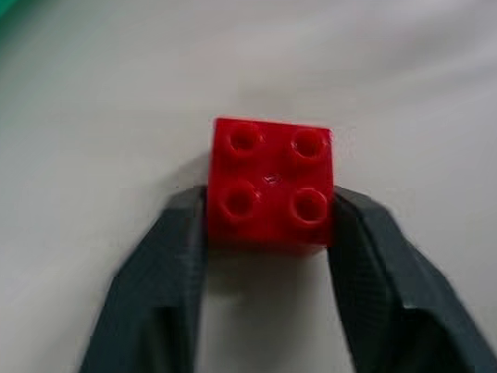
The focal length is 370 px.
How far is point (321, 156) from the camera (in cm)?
9.5
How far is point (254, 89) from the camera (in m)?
0.119
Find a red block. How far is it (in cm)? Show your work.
Position in the image: (269, 189)
Edges: (265, 250), (277, 123)
Apparent span = √((277 − 265)² + (250 − 123)²) = 128 px
Actual span ≈ 3.4 cm
Distance from the camera = focal length × actual span ÷ apparent span = 370 × 3.4 ÷ 128 = 9.8 cm
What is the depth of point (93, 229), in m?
0.105
